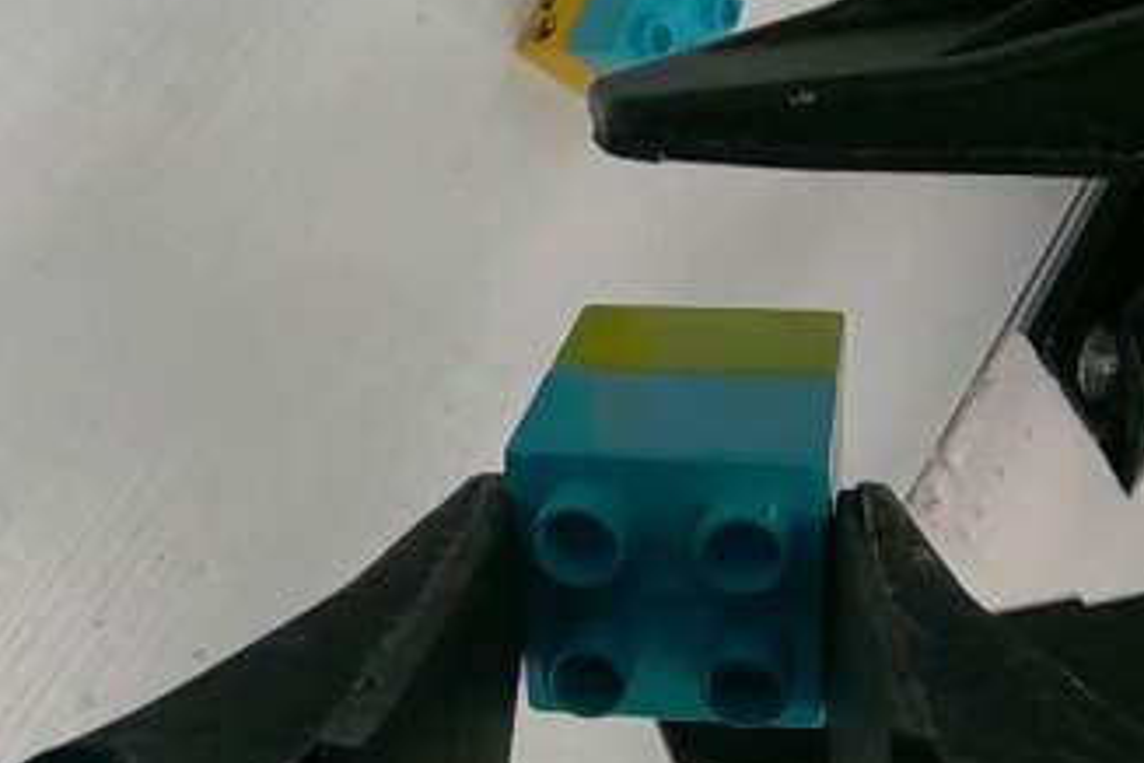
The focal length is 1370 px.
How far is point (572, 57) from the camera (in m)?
0.330
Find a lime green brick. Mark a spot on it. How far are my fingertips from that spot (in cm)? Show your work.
Where the fingertips would meet: at (660, 512), depth ≈ 14.9 cm
Lime green brick: at (620, 337), depth ≈ 15.5 cm
Ahead = object depth - fingertip depth = 15.5 - 14.9 = 0.6 cm
Right of the fingertips ≈ -0.5 cm
Down from the fingertips ≈ -1.9 cm
Straight-line distance = sqrt(ahead^2 + right^2 + down^2) = sqrt(0.6^2 + (-0.5)^2 + (-1.9)^2) = 2.1 cm
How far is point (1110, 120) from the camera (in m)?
0.112
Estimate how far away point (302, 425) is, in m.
0.317
